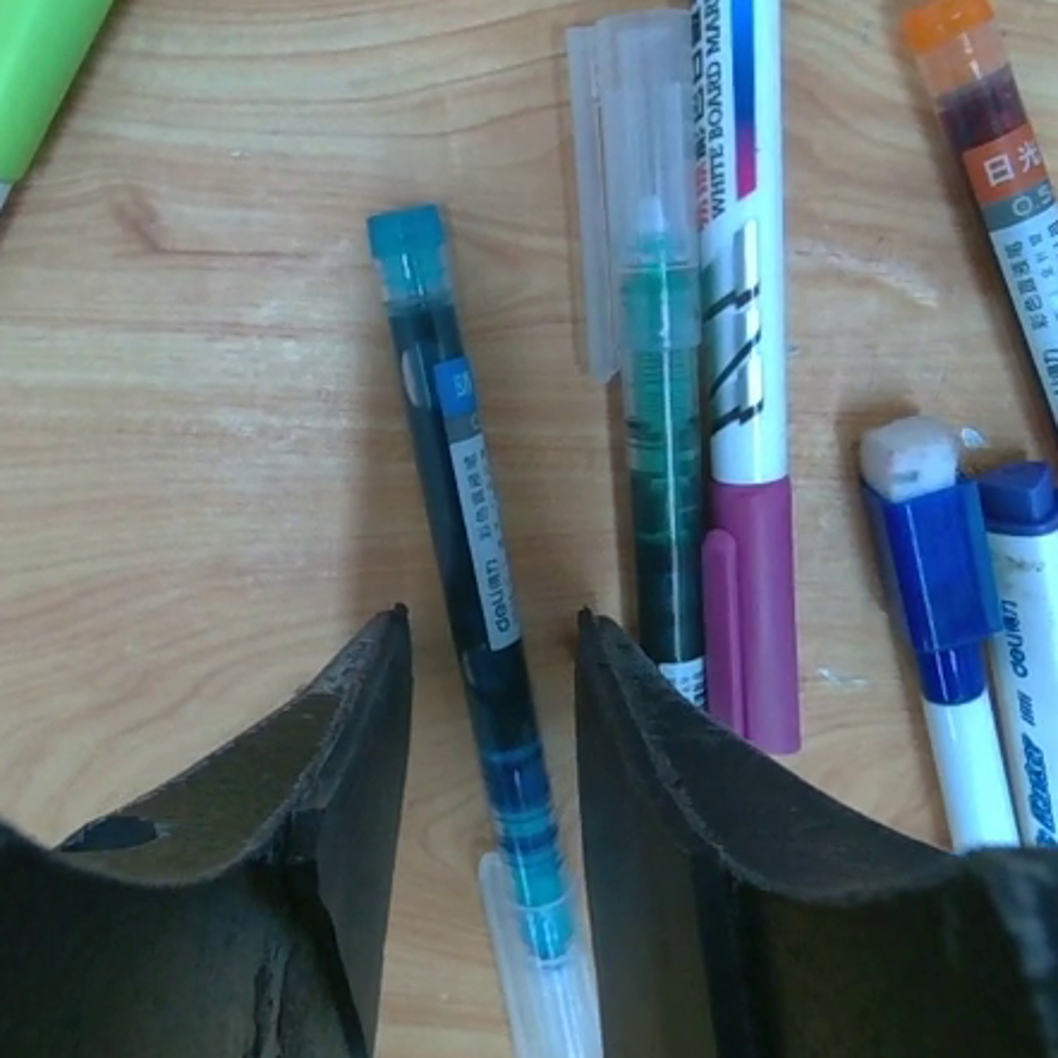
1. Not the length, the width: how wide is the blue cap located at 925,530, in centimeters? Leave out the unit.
1.3
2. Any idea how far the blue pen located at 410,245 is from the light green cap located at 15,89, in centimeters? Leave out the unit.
5.0
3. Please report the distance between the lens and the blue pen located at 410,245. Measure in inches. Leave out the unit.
5.0
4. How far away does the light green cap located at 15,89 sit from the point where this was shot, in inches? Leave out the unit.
4.8
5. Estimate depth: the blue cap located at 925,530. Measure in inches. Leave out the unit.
5.3
